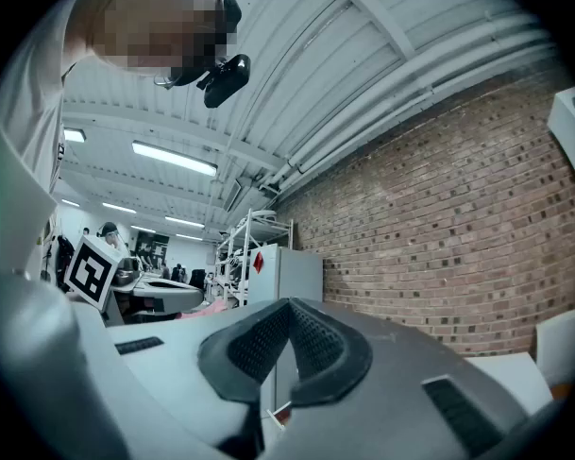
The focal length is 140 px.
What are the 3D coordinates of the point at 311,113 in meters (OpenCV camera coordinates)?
(0.256, -1.291, 1.314)

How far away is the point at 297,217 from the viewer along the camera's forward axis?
1.991 meters

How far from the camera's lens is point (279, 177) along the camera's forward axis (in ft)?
5.926

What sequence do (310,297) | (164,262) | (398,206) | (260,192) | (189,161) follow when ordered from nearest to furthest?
(398,206) → (310,297) → (189,161) → (260,192) → (164,262)

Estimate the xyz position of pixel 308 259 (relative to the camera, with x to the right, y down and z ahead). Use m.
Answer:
(0.185, 0.262, 1.252)

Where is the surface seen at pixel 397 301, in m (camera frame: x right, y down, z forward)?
(0.752, 0.499, 0.778)

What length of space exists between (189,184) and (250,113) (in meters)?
2.232

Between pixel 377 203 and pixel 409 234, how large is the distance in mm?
370

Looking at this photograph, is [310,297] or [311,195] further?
[311,195]

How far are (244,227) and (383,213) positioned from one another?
59.74 inches

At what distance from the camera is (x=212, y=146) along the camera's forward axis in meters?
1.552

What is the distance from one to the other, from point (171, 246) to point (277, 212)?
15.190ft

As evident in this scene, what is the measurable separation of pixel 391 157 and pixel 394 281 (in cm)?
101.4

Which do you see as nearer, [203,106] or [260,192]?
[203,106]

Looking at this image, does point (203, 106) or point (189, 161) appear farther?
point (189, 161)

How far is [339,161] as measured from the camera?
150.9 cm

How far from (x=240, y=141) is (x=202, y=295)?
2.038 meters

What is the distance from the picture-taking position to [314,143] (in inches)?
49.74

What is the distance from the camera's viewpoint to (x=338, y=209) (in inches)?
55.47

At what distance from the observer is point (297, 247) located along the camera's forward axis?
6.102 feet

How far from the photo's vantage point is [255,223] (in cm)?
168.0

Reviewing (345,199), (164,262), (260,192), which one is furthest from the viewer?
(164,262)

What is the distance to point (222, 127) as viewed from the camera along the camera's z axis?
1503mm
